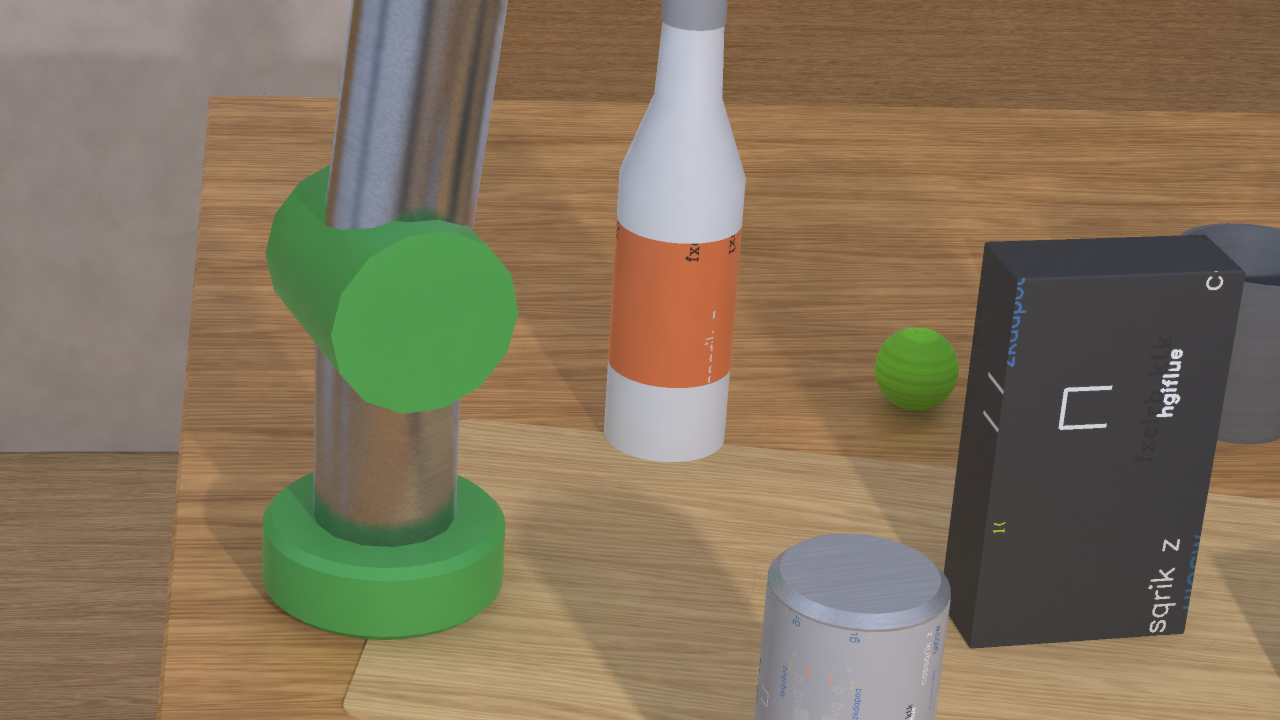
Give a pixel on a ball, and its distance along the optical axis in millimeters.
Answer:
(916, 369), 1323 millimeters

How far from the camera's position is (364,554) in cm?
110.8

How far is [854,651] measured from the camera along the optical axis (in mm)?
920

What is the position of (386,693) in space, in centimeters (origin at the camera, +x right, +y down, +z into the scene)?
(-10.4, 13.6, 107.5)

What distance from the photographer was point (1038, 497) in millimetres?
1109

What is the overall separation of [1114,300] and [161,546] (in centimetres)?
161.6

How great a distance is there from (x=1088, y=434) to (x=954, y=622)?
0.110m

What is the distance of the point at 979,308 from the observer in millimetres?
1105

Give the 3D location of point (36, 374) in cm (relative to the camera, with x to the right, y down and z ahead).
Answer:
(-60.9, 1.5, 265.5)

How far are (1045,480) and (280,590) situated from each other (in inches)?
12.89

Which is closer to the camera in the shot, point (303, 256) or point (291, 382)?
point (303, 256)

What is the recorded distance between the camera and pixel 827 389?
4.482 feet

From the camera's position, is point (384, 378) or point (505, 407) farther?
point (505, 407)

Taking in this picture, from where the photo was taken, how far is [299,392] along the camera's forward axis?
1326mm

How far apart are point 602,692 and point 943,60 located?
3.052m

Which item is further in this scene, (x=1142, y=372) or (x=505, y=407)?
(x=505, y=407)

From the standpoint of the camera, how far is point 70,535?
2.547 meters

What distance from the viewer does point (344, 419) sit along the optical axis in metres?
1.094
